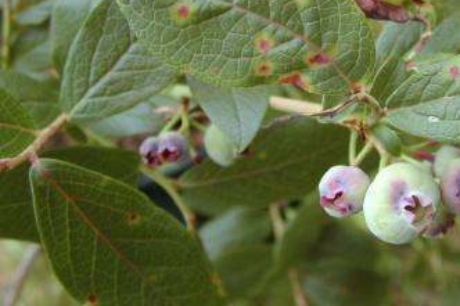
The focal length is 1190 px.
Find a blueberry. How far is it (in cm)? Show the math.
Position in the image: (401, 202)
Edge pixels: (380, 238), (421, 168)
Span in the image = sqrt((421 - 380)^2 + (238 - 168)^2) = 81 px
True span: about 1.2 cm
Depth = focal length * true span / span in the image = 1190 * 1.2 / 81 = 17.6 cm
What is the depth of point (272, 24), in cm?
18.1
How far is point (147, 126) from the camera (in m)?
0.229
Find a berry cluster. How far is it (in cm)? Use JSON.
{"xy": [414, 197], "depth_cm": 17.3}
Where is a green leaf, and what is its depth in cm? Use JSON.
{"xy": [248, 15], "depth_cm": 18.0}
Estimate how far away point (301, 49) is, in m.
0.184
